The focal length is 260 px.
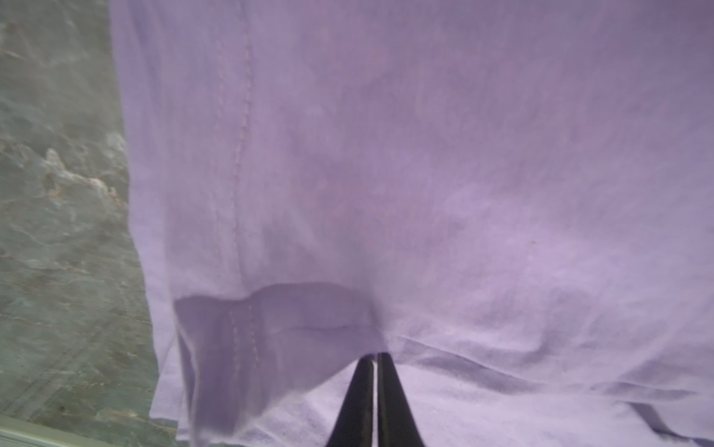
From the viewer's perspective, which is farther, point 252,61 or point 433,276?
point 433,276

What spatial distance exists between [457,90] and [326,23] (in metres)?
0.03

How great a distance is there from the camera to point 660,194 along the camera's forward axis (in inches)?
2.60

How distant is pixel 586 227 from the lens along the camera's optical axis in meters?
0.07

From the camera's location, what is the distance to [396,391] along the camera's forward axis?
75 millimetres

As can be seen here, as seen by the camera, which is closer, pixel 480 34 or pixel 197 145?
pixel 480 34

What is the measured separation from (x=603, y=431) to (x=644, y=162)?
0.433ft

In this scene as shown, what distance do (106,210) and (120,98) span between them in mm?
44

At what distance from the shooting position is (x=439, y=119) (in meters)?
0.07

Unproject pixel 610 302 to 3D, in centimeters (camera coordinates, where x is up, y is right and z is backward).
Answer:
(-2.4, 8.3, -8.3)

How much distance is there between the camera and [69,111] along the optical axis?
0.09 m

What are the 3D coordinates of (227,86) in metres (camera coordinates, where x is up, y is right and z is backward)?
(0.033, -0.033, -0.069)

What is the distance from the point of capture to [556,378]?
3.91 inches

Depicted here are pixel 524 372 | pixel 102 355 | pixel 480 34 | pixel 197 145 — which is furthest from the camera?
pixel 102 355

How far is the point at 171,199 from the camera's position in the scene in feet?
0.30

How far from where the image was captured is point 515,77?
0.196ft

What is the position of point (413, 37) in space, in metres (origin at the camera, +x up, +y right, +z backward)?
(0.040, 0.013, -0.059)

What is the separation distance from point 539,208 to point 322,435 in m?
0.08

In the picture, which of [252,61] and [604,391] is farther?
[604,391]

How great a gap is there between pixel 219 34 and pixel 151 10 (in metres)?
0.02

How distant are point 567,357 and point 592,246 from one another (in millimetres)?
44

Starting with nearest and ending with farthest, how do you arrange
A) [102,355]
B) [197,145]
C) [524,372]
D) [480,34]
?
1. [480,34]
2. [197,145]
3. [524,372]
4. [102,355]

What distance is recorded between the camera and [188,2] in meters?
0.06
